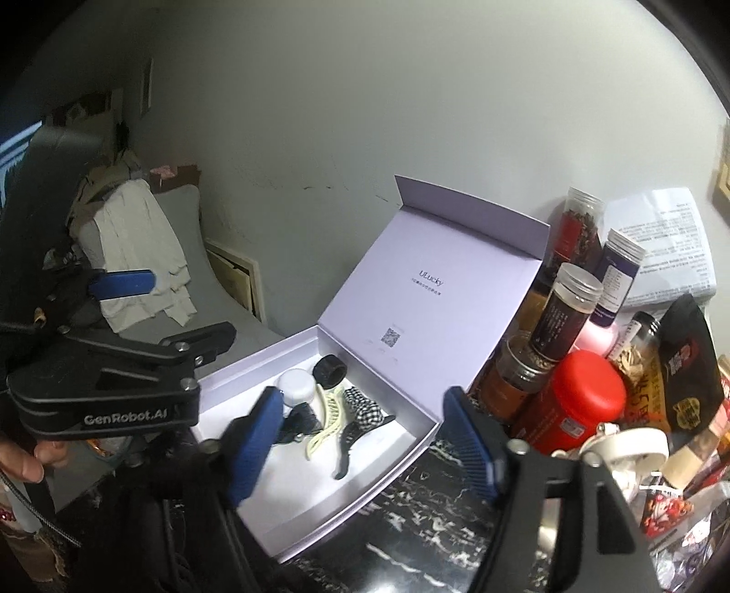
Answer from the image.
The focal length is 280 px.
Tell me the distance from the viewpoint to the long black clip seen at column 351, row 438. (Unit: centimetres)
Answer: 30.6 cm.
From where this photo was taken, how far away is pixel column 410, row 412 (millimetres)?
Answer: 316 mm.
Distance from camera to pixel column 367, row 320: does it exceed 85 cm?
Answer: No.
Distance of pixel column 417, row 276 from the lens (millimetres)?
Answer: 355 mm.
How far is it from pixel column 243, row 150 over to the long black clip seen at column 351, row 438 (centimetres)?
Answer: 81.2 cm.
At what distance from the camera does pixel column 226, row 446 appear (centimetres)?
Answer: 7.6 cm.
